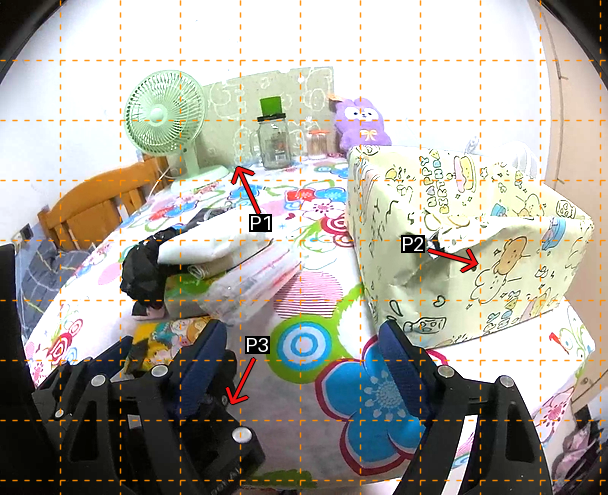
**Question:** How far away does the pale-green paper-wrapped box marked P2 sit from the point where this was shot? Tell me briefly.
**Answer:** Close to 8.1 cm.

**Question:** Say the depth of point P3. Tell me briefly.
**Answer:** Close to 12.2 cm.

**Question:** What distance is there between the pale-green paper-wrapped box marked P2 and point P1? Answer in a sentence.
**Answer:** I'd say 66.5 cm.

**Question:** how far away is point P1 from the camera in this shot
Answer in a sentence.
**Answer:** I'd estimate 63.0 cm.

